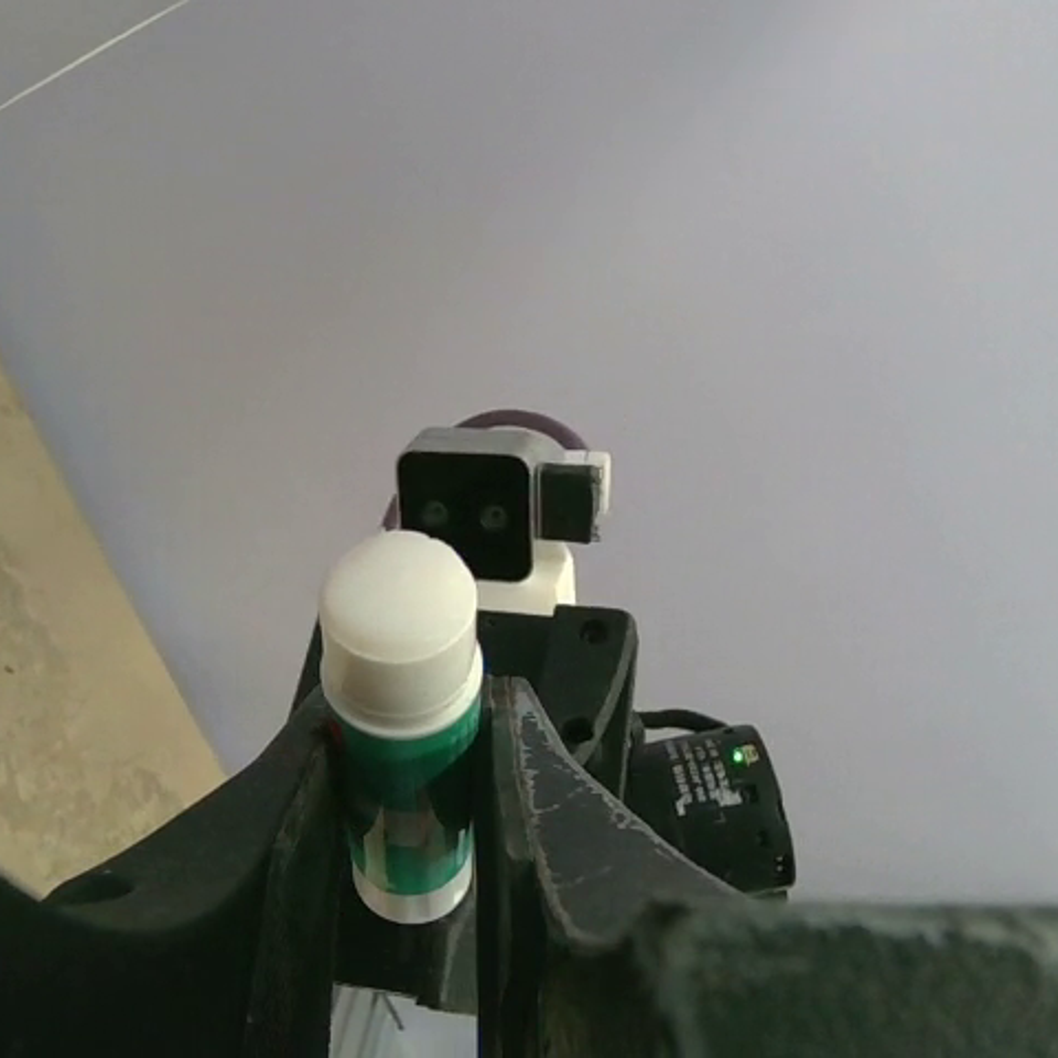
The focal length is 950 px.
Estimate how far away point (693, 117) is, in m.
0.652
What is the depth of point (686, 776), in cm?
31.4
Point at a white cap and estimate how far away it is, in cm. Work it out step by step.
Position in the image: (397, 589)
Opposite edges: (396, 531), (402, 732)
Apparent size = √((402 − 396)² + (732 − 531)²) = 201 px
Physical size ≈ 2.3 cm
Depth = focal length × physical size ÷ apparent size = 950 × 2.3 ÷ 201 = 10.9 cm
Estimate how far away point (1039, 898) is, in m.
0.764
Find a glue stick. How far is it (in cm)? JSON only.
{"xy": [404, 666], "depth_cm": 10.3}
